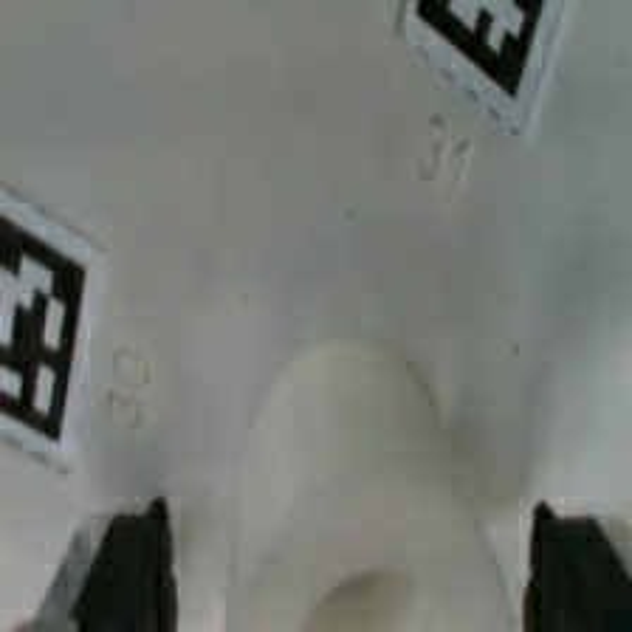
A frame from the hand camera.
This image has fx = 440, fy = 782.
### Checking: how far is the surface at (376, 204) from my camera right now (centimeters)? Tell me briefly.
It's roughly 7.9 cm from the lens.

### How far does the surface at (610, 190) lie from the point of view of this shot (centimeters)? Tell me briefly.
Looks like 8.4 cm.

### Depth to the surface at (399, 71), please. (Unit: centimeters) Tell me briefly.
7.6 cm or so.

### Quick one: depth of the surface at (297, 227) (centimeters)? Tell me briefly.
Its depth is about 7.8 cm.

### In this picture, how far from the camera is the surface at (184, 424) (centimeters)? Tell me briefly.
The surface at (184, 424) sits about 8.3 cm away.

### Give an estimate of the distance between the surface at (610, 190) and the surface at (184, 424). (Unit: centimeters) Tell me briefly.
Estimated: 8.3 cm.

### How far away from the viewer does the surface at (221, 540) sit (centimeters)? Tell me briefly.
Around 8.8 cm.

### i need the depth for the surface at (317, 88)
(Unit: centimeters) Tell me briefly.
Maybe 7.5 cm.

